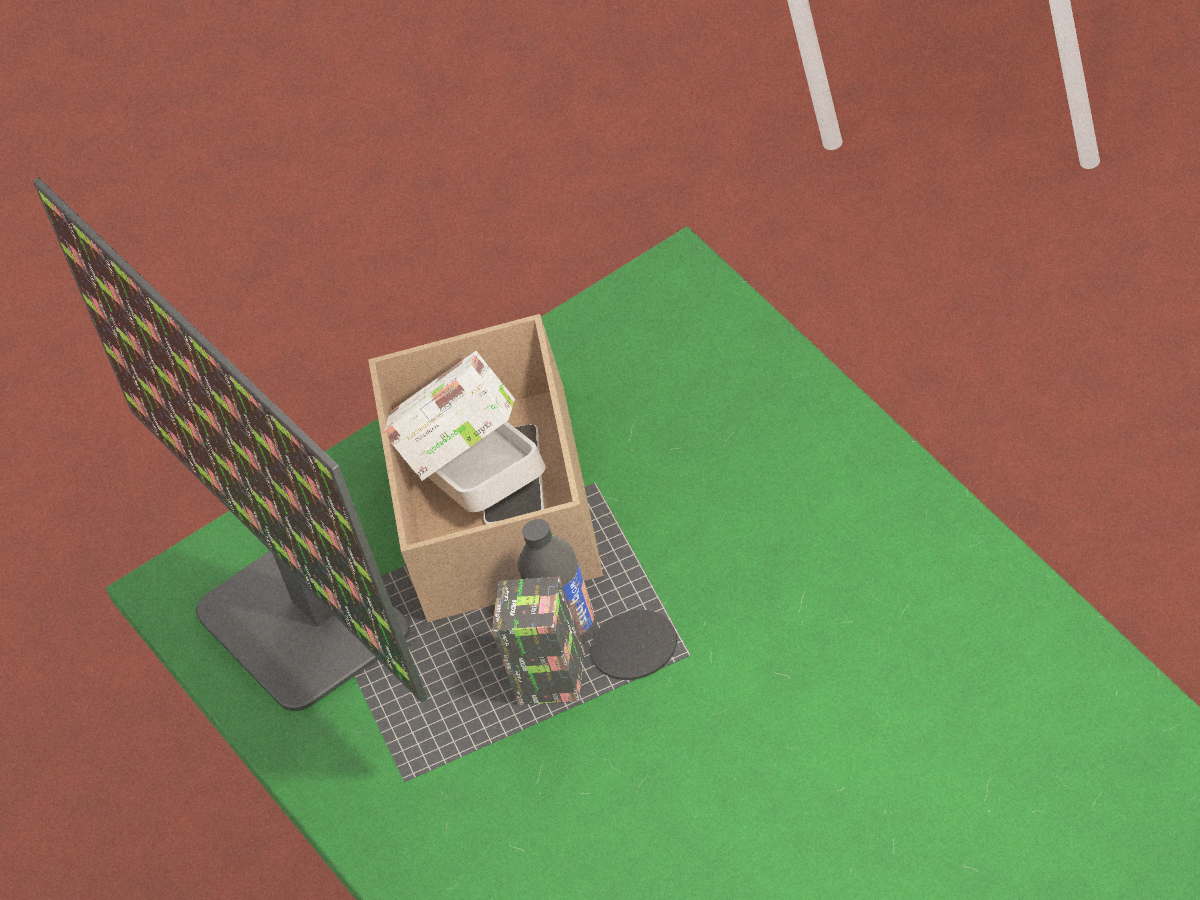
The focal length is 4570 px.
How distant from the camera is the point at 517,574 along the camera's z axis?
4987mm

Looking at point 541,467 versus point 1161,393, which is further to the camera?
point 1161,393

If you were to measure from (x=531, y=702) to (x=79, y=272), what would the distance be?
678mm

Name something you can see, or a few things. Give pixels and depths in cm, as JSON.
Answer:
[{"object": "monitor", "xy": [265, 480], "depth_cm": 478.5}, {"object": "tray", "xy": [490, 469], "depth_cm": 509.7}]

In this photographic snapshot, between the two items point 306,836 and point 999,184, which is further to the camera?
point 999,184

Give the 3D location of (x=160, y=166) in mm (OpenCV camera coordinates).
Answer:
(-655, -422, 6809)

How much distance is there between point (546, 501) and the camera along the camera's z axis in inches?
200.70

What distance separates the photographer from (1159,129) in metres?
6.414

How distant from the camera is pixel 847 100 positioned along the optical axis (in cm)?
658.8

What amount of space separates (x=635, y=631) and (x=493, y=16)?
2122 mm

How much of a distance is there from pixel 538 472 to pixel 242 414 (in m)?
0.465

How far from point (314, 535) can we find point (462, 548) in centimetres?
25.1

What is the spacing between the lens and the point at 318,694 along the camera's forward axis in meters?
4.970

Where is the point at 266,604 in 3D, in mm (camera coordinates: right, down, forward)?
(-370, 172, 5074)

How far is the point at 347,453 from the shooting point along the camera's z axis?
5.219 meters

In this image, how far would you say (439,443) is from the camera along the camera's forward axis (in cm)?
505.6

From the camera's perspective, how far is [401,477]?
200.24 inches

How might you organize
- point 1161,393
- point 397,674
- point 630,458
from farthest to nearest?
point 1161,393, point 630,458, point 397,674
